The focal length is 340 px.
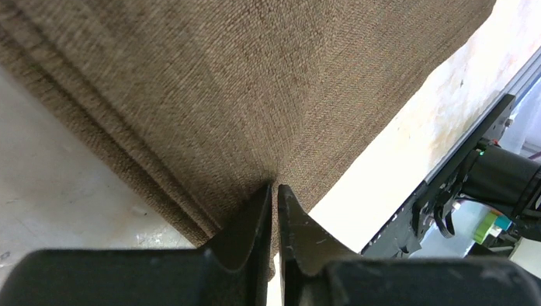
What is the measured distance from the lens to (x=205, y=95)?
0.11m

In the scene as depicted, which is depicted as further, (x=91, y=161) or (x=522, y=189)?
(x=522, y=189)

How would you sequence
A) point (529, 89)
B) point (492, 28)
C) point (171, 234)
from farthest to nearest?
point (529, 89)
point (492, 28)
point (171, 234)

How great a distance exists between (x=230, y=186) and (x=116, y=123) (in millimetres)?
58

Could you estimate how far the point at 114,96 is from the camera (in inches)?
3.68

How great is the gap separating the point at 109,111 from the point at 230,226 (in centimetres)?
4.7

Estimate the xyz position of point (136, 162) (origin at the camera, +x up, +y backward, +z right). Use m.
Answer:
(-0.003, -0.107, -0.043)

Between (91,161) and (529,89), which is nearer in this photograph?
(91,161)

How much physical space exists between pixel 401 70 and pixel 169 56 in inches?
5.63

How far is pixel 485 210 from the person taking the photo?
2.287ft

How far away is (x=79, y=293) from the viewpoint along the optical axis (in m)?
0.03

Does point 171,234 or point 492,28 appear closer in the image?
point 171,234

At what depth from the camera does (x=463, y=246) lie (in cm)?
69.8

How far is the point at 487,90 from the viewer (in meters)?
0.33

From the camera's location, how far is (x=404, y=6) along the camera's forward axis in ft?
0.56

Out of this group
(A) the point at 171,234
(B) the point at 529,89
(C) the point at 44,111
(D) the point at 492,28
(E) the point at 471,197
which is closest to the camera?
(C) the point at 44,111

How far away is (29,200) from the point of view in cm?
8.6

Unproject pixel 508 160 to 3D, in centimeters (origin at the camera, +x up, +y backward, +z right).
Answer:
(-0.7, -33.5, 24.1)

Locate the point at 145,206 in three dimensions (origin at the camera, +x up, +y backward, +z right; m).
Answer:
(-0.019, -0.116, -0.043)

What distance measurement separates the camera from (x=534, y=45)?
381 mm

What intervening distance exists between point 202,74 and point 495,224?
0.84 m

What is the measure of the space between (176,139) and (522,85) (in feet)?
1.54

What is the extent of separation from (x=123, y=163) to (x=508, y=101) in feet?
1.40
